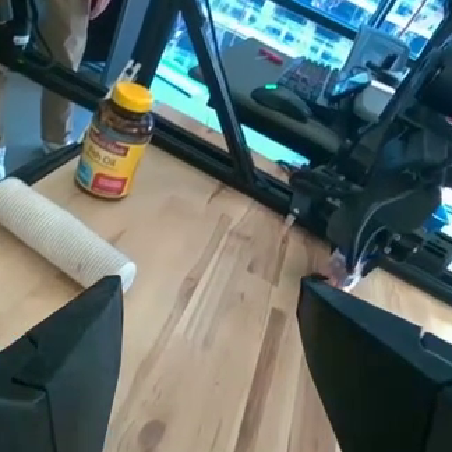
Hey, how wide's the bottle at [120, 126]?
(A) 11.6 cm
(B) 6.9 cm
B
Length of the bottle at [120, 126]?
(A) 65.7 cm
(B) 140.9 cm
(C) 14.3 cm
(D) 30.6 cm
C
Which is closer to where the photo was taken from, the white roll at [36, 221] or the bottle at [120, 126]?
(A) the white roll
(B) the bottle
A
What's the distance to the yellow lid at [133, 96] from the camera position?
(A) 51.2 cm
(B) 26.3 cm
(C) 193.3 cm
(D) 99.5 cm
A
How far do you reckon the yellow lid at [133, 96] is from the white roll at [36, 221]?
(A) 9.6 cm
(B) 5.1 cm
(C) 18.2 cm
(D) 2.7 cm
C
